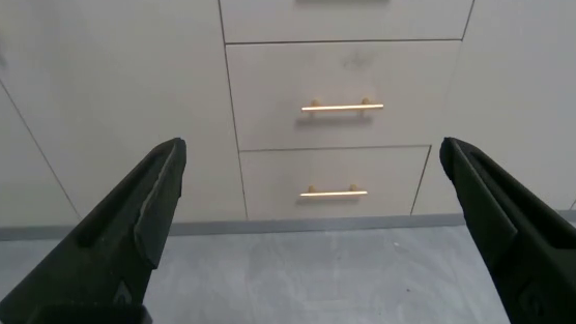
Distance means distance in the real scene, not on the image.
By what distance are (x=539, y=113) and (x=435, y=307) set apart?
1.472 ft

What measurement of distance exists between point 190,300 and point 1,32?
613 mm

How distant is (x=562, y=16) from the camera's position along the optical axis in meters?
0.518

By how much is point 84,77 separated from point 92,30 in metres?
0.089

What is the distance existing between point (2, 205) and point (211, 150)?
0.530 meters

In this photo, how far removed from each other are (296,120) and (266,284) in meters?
0.402

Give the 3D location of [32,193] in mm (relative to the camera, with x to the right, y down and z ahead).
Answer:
(-567, 69, 750)

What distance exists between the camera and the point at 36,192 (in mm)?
747

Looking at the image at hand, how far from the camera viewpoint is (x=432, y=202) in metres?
0.772

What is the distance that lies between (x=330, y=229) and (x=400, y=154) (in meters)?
0.302

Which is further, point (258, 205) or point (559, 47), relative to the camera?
point (258, 205)

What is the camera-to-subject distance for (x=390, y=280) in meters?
0.784

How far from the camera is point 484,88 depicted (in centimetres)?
59.6

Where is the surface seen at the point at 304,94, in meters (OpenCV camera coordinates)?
(0.028, -0.118, 0.594)

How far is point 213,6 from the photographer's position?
50.0 cm

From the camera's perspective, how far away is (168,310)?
753 millimetres

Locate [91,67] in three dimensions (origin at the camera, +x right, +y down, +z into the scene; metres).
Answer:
(-0.328, -0.157, 0.559)

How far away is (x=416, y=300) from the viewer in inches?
29.27

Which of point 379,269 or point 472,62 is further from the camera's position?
point 379,269

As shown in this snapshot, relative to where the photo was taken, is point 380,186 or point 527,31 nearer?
point 527,31

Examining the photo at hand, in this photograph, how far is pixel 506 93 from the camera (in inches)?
23.76
